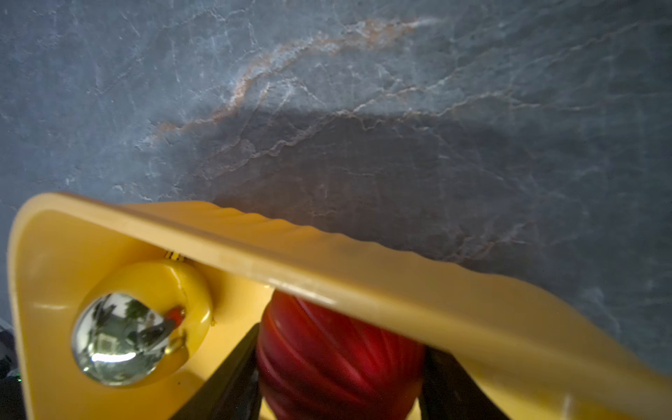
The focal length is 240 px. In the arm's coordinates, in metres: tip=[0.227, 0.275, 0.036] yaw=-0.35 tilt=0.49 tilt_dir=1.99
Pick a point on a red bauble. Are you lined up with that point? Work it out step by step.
Red bauble: pixel (339, 369)
Where the gripper would land: (339, 338)
Offset right in the image: about 0.011 m
Offset up in the image: about 0.014 m, after correcting for the viewing angle (in raw pixels, the point is below the landing spot)
Image right, in the arm's axes = (cos(yaw), sin(yaw)) = (cos(-0.35), sin(-0.35)) = (0.939, -0.343)
Image up, in the arm's axes = (-sin(yaw), cos(yaw)) = (0.343, 0.939)
Move = offset right * image right + offset up * image up = 0.011 * (0.939, -0.343) + 0.014 * (0.343, 0.939) = (0.015, 0.009) m
New position = tip + move = (0.227, 0.275) + (0.015, 0.009) = (0.242, 0.284) m
Length of the move = sqrt(0.015^2 + 0.009^2) = 0.017 m
Lined up (within 0.02 m)? 0.017 < 0.02, so yes
